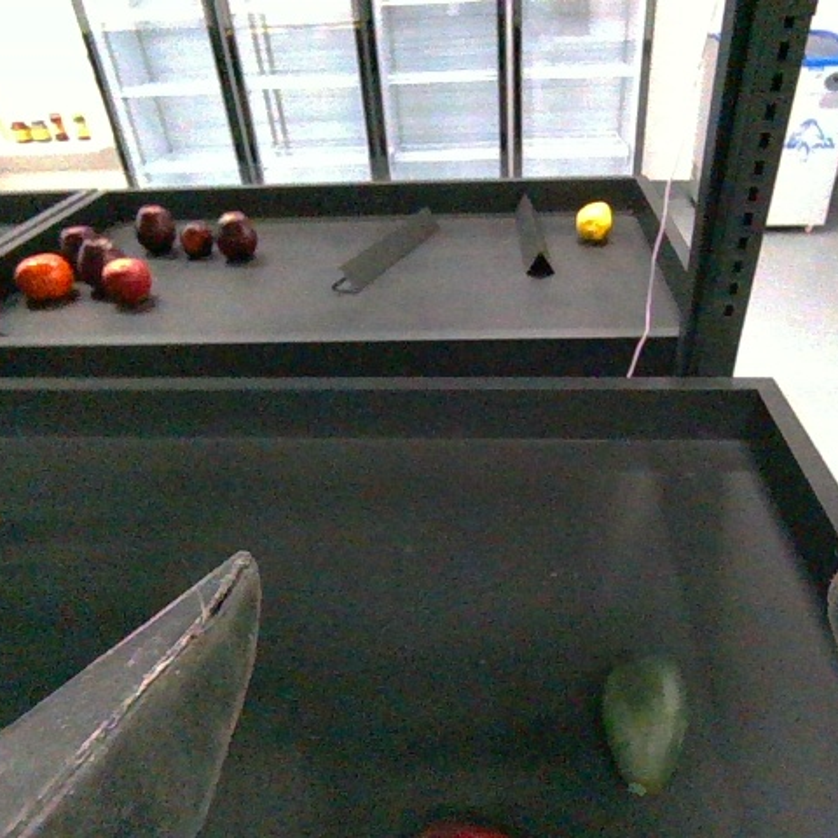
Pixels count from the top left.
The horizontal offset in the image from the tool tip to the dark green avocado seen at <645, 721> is 0.10 m right.
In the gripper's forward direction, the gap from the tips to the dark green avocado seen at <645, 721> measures 0.23 m.
